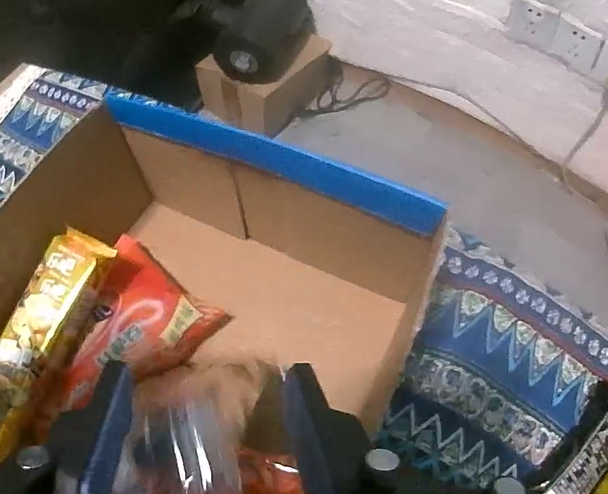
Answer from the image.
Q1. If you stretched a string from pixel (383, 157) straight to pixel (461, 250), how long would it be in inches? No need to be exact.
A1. 22 inches

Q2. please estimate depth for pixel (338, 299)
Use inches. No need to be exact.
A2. 12 inches

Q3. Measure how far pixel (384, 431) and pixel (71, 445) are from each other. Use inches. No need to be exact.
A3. 8 inches

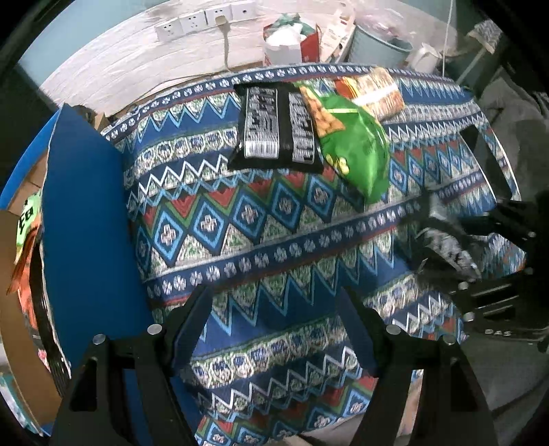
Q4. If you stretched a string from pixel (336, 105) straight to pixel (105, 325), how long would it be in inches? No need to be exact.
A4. 10 inches

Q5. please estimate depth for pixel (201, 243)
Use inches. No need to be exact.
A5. 7 inches

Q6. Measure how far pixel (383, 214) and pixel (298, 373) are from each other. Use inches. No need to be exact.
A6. 7 inches

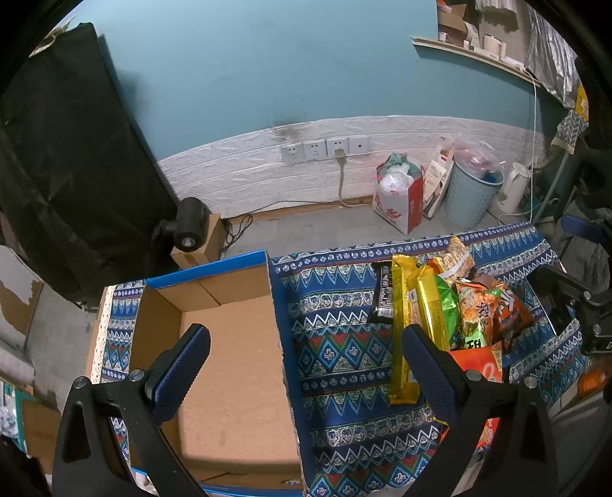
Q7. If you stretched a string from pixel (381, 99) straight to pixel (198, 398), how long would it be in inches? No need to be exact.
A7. 38 inches

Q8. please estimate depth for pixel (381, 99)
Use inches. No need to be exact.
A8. 26 inches

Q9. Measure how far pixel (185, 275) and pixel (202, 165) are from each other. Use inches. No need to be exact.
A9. 26 inches

